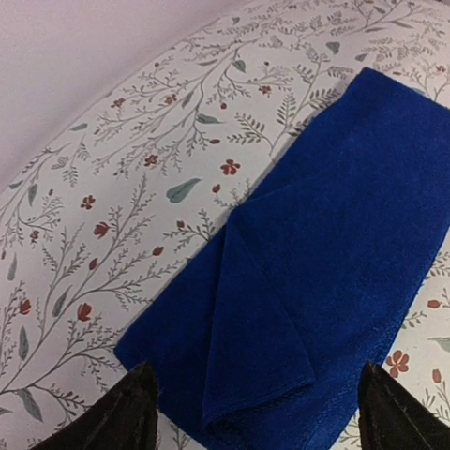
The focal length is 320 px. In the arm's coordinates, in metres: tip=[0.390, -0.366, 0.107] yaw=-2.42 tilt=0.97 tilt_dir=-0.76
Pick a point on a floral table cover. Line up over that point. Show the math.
Floral table cover: pixel (111, 206)
Spot straight below the gripper: (278, 384)
Error right in the picture ≈ -0.148 m
Error up in the picture ≈ 0.144 m
Picture right, in the arm's axes = (cos(yaw), sin(yaw)) = (cos(-2.42), sin(-2.42)) = (-0.751, -0.661)
Picture up, in the arm's axes = (-sin(yaw), cos(yaw)) = (0.661, -0.751)
Move = error right · picture right + error up · picture up = -0.148 · (-0.751, -0.661) + 0.144 · (0.661, -0.751) = (0.206, -0.010) m
New position = tip + move = (0.390, -0.366) + (0.206, -0.010) = (0.596, -0.376) m
Length of the move = √(0.206² + (-0.010)²) = 0.206 m
Lined up to begin with (within 0.02 m)? 0.206 ≥ 0.02, so no
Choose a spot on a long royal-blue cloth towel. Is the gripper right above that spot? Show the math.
Long royal-blue cloth towel: pixel (258, 339)
Spot straight below the gripper: (278, 384)
Error right in the picture ≈ -0.012 m
Error up in the picture ≈ 0.028 m
Picture right, in the arm's axes = (cos(yaw), sin(yaw)) = (cos(-2.42), sin(-2.42)) = (-0.751, -0.661)
Picture up, in the arm's axes = (-sin(yaw), cos(yaw)) = (0.661, -0.751)
Move = error right · picture right + error up · picture up = -0.012 · (-0.751, -0.661) + 0.028 · (0.661, -0.751) = (0.028, -0.013) m
New position = tip + move = (0.390, -0.366) + (0.028, -0.013) = (0.418, -0.379) m
Length of the move = √(0.028² + (-0.013)²) = 0.031 m
Lined up (within 0.02 m)? 0.031 ≥ 0.02, so no
